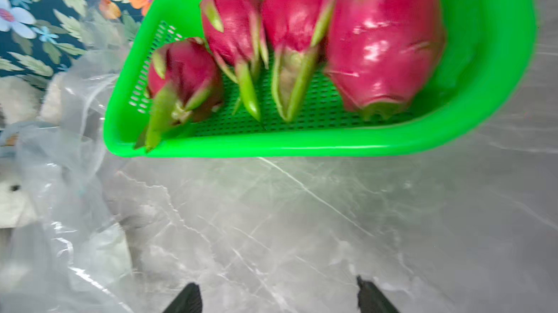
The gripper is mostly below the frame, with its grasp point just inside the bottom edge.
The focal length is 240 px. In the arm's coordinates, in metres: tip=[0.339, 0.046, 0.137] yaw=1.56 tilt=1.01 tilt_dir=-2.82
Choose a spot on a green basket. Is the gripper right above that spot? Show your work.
Green basket: pixel (289, 145)
Where the gripper would land: (343, 293)
Gap right in the image ≈ -0.004 m
Gap up in the image ≈ 0.083 m
Image right, in the arm's axes = (cos(yaw), sin(yaw)) = (cos(1.56), sin(1.56)) = (0.011, 1.000)
Image up, in the arm's axes = (-sin(yaw), cos(yaw)) = (-1.000, 0.011)
Move = gap right × image right + gap up × image up = -0.004 × (0.011, 1.000) + 0.083 × (-1.000, 0.011) = (-0.083, -0.003) m
Target = tip + move = (0.339, 0.046) + (-0.083, -0.003) = (0.256, 0.043) m
Length of the move = √((-0.083)² + (-0.003)²) = 0.083 m
Lined up (within 0.02 m)? 0.083 ≥ 0.02, so no
